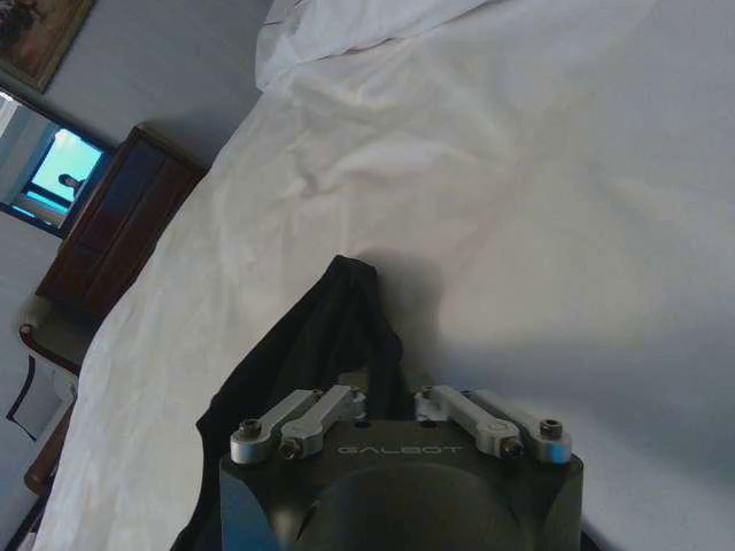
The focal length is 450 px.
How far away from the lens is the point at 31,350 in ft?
8.07

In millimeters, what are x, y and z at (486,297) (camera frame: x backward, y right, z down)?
(-251, 69, 11)

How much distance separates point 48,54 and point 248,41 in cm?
116.0

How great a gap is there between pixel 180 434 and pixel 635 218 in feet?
1.52

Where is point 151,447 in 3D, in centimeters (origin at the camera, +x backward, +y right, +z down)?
(-53.0, -25.1, 20.1)

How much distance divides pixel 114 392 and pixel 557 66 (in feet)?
2.71

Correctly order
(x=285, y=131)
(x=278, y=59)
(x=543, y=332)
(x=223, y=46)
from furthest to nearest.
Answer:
(x=223, y=46), (x=278, y=59), (x=285, y=131), (x=543, y=332)

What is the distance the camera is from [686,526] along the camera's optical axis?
0.14 meters

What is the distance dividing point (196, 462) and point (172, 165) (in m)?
2.52

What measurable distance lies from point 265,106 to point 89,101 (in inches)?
88.68

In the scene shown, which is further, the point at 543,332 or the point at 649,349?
the point at 543,332

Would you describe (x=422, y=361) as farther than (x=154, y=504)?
No

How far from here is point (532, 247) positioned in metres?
0.24

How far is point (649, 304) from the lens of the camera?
0.586ft

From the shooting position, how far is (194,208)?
1104 mm

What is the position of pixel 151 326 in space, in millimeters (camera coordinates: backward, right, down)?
(-830, -391, 89)

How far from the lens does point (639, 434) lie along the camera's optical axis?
163 mm

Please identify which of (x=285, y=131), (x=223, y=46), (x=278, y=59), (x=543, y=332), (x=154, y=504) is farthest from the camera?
(x=223, y=46)

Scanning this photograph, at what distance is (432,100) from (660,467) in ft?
1.13

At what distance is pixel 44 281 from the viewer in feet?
8.46

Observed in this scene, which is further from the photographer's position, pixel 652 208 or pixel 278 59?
pixel 278 59

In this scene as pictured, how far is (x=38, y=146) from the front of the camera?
2712mm

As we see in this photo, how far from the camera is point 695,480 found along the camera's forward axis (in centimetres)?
14.5
